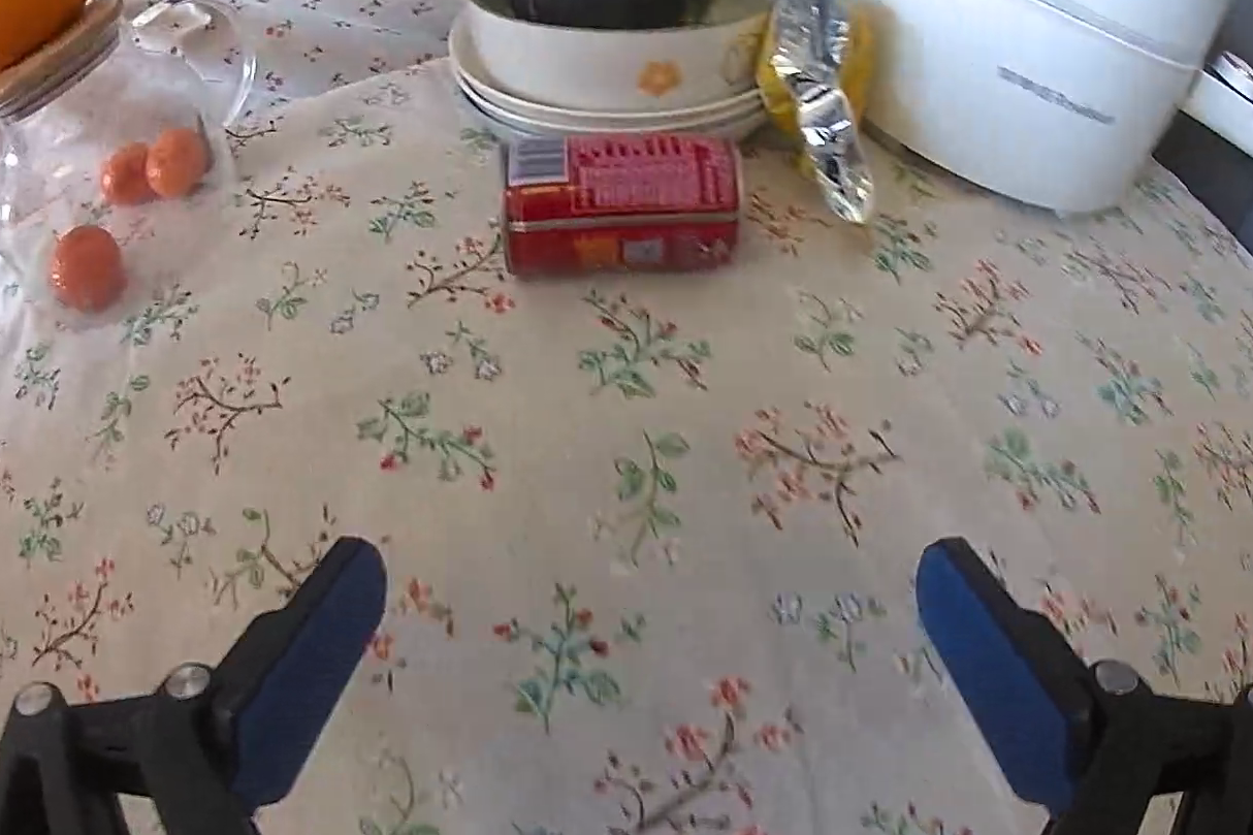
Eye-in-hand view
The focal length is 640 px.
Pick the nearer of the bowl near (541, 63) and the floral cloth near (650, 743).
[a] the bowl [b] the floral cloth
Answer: b
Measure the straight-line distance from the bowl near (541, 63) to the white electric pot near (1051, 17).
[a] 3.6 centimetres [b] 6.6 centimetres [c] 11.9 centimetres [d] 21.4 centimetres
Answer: d
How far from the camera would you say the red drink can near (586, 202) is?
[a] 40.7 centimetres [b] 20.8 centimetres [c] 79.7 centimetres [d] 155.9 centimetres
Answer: b
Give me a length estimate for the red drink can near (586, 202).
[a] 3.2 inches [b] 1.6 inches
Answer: a
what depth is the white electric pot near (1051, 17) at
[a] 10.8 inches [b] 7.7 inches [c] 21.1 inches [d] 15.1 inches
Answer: b
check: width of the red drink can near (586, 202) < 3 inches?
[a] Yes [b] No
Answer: a
